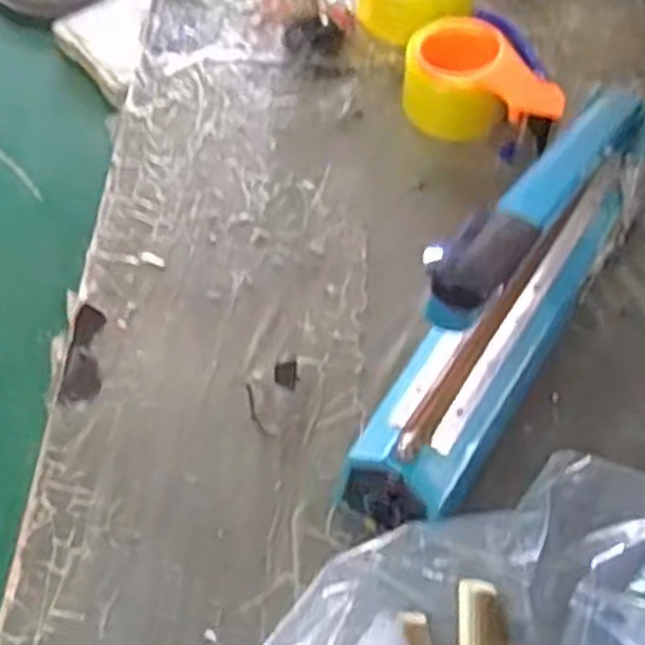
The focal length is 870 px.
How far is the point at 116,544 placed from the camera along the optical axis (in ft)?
1.977

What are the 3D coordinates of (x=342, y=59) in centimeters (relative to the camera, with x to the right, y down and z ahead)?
(2.0, -26.4, 87.2)

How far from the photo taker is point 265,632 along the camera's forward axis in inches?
22.39

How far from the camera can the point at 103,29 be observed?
1902 mm

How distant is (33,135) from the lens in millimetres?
1805

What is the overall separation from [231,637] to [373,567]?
0.104 m

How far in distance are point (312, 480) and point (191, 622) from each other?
0.421 feet

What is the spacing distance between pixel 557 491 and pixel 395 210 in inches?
11.35

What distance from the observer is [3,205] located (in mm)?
1644

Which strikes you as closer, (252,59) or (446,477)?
(446,477)

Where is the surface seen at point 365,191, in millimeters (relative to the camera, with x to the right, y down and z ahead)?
(38, -117, 777)

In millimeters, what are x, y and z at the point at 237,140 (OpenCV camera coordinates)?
(-81, -171, 815)

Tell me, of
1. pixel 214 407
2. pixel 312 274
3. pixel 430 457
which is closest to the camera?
pixel 430 457

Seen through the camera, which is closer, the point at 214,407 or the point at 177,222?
the point at 214,407

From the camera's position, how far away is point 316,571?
1.937ft

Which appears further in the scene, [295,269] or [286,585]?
[295,269]

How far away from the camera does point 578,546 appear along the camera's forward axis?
0.576m

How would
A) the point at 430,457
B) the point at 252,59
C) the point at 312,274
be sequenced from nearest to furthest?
1. the point at 430,457
2. the point at 312,274
3. the point at 252,59

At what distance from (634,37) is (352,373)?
48.9cm

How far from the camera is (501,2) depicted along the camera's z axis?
922 millimetres

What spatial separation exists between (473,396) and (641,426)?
0.165 meters

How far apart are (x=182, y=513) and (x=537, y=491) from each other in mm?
245

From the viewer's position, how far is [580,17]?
90.5 cm
